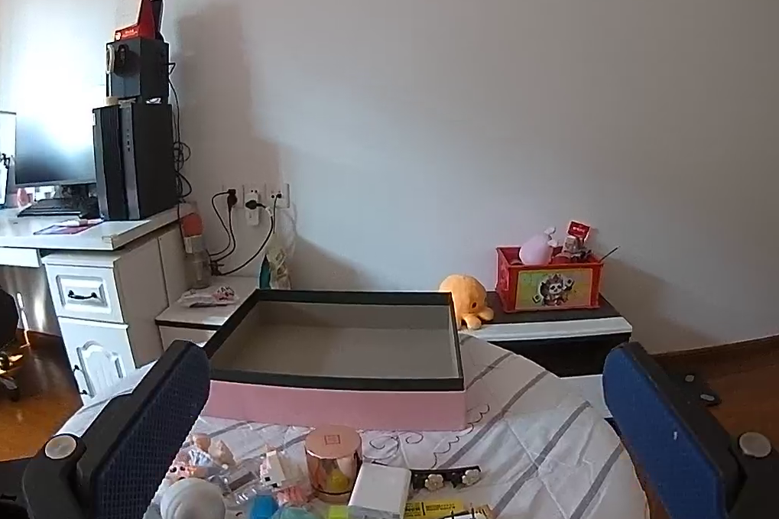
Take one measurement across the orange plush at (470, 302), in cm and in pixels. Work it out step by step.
Real span ~ 17.2 cm
Edges: (453, 274), (482, 323)
Span in pixels = sqrt((482 - 453)**2 + (323 - 274)**2) = 57 px
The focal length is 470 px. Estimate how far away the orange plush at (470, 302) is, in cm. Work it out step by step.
Distance from the camera = focal length * real span / span in pixels = 470 * 17.2 / 57 = 141.8 cm
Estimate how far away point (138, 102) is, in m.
1.28
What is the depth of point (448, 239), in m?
1.63
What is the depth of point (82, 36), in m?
1.52
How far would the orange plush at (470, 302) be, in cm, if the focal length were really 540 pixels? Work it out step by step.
Distance from the camera = focal length * real span / span in pixels = 540 * 17.2 / 57 = 162.9 cm
